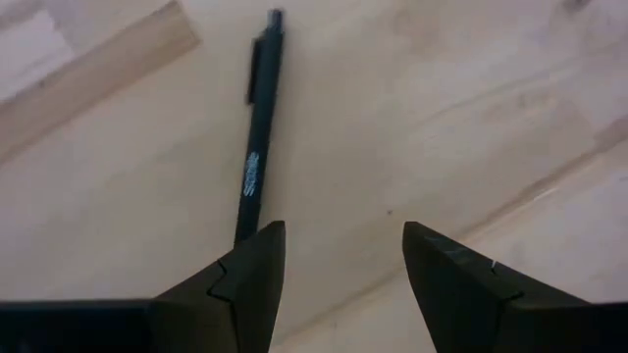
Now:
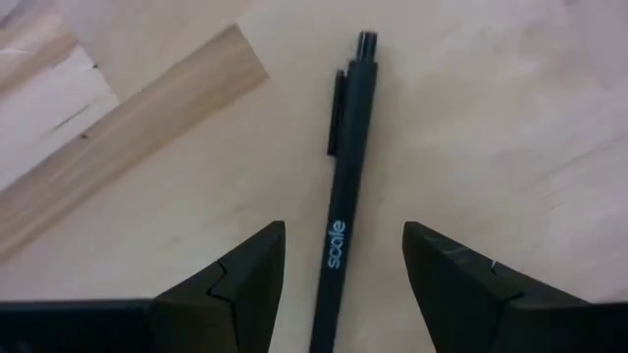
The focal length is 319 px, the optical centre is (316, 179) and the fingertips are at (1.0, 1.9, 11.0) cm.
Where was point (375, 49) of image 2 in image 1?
[281, 23]
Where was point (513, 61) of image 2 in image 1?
[387, 40]
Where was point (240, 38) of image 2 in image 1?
[179, 11]
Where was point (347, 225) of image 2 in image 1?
[261, 156]
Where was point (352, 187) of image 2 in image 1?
[264, 128]
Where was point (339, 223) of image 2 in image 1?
[254, 153]
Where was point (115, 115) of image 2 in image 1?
[71, 66]
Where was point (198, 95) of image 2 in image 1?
[143, 54]
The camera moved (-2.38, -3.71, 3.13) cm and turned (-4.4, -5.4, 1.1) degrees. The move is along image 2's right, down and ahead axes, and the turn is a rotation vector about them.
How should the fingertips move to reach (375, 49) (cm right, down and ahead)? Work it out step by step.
In image 1: (281, 23)
Lens distortion: small
With the camera's turn undone = (281, 23) rotated by (4.4, 5.4, -1.1) degrees = (307, -7)
Parallax in x = 307 - 375 = -68 px
Pixels from centre = 307 - 316 = -9 px
Depth = (focal length × move right - pixels from centre × move ahead) / parallax = (319 × (-2.38) - (-9) × 3.13) / (-68) = (-759.22 - (-28.17)) / (-68) = -731.05 / (-68) = 10.8 cm
Right of the camera = (x - centre x) × depth / focal length = (375 - 316) × 10.8 / 319 = 2.0 cm
Down from the camera = (y - centre y) × depth / focal length = (49 - 179) × 10.8 / 319 = -4.4 cm
Offset = (right, down, depth) - fingertips = (2.0, -4.4, 10.8) - (1.0, 1.9, 11.0) = (1.0, -6.3, -0.2) cm
Between the fingers? no
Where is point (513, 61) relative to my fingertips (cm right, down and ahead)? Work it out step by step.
In image 1: (387, 40)
Lens distortion: small
With the camera's turn undone = (387, 40) rotated by (4.4, 5.4, -1.1) degrees = (420, 4)
Parallax in x = 420 - 513 = -93 px
Pixels from centre = 420 - 316 = 104 px
Depth = (focal length × move right - pixels from centre × move ahead) / parallax = (319 × (-2.38) - 104 × 3.13) / (-93) = (-759.22 - 325.52) / (-93) = -1084.74 / (-93) = 11.7 cm
Right of the camera = (x - centre x) × depth / focal length = (513 - 316) × 11.7 / 319 = 7.2 cm
Down from the camera = (y - centre y) × depth / focal length = (61 - 179) × 11.7 / 319 = -4.3 cm
Offset = (right, down, depth) - fingertips = (7.2, -4.3, 11.7) - (1.0, 1.9, 11.0) = (6.2, -6.2, 0.7) cm
Between the fingers? no
